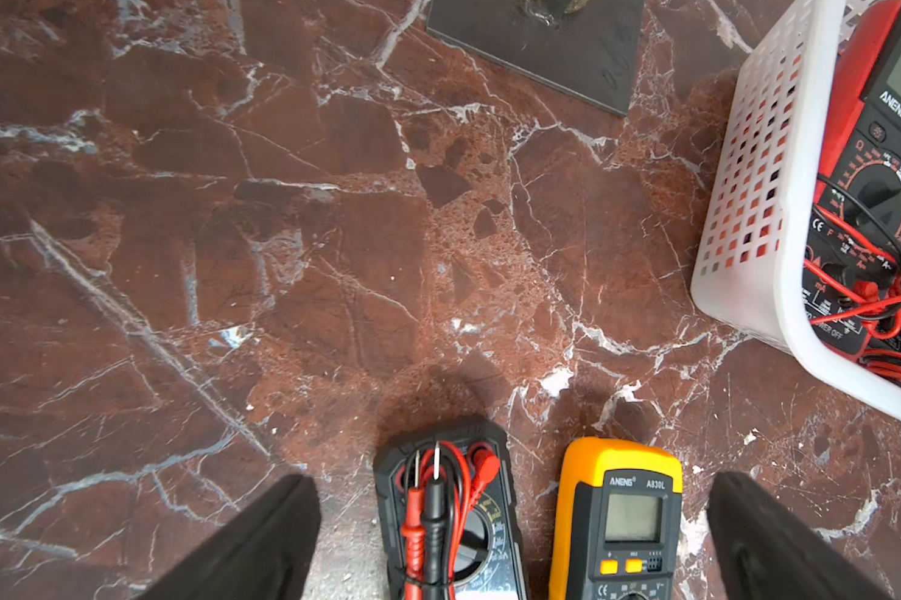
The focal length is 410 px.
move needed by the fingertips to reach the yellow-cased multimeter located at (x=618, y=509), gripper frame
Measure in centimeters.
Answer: right: 5.7 centimetres, down: 12.0 centimetres, forward: 7.6 centimetres
